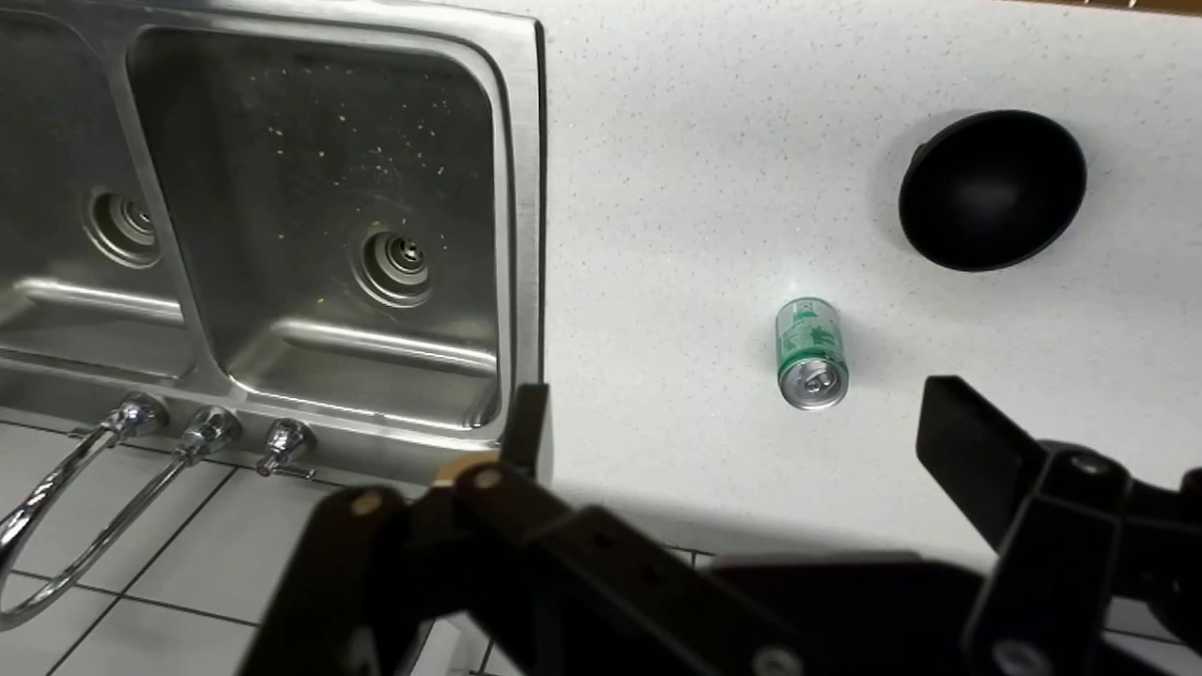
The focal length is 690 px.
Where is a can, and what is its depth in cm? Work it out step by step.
Pixel: (811, 362)
Edge pixels: (776, 355), (844, 351)
Size in pixels = √((844 − 776)² + (355 − 351)²) = 68 px
Real size ≈ 5.4 cm
Distance from the camera = focal length × real size ÷ size in pixels = 690 × 5.4 ÷ 68 = 54.8 cm
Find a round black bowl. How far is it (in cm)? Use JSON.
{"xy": [995, 176], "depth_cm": 53.5}
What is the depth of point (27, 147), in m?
0.801
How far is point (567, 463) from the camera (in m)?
0.801
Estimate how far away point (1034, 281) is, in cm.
58.8
